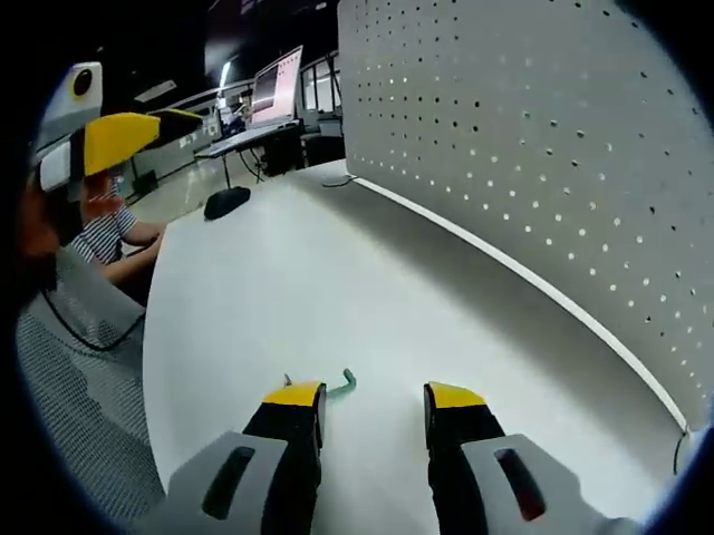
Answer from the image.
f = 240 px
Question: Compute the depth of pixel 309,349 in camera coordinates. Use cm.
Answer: 16.0

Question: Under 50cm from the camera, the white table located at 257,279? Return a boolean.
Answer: true

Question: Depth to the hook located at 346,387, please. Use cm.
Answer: 13.8

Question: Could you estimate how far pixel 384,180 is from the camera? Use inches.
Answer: 13.4

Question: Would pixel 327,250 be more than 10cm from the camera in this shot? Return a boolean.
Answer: true

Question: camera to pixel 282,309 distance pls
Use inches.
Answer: 7.5

